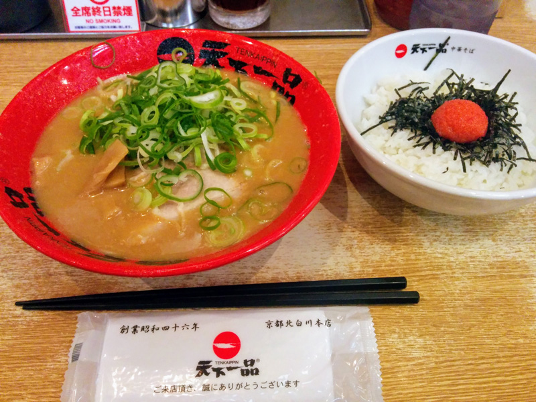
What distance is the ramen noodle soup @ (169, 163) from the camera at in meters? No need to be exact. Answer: 0.28 m
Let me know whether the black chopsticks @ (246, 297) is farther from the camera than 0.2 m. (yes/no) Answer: yes
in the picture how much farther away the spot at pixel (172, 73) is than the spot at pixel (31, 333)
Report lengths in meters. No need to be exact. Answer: 0.05 m
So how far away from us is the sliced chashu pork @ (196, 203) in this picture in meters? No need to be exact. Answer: 0.28 m
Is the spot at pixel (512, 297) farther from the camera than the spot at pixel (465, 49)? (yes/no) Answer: no
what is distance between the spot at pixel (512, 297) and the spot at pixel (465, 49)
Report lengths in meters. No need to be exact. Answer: 0.18 m
